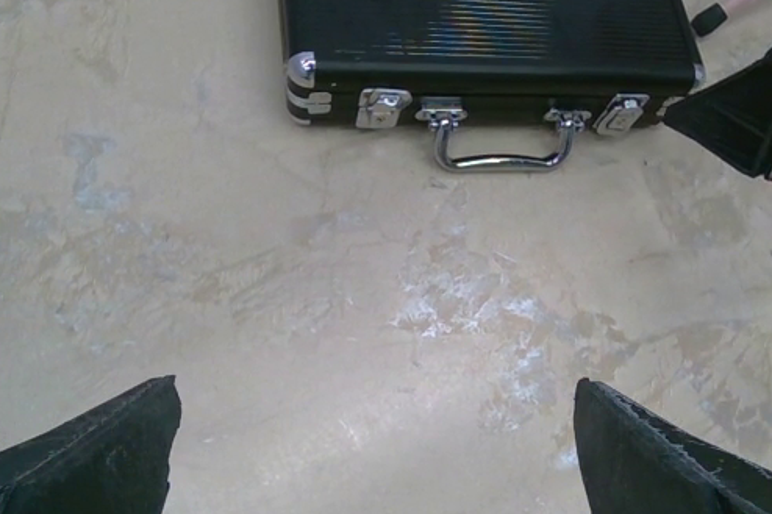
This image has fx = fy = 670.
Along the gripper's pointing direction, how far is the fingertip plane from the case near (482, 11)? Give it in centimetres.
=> 35.6
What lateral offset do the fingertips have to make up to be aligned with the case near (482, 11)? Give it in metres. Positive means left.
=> -0.056
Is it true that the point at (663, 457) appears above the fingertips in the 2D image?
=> no
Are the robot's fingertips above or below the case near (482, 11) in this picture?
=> below
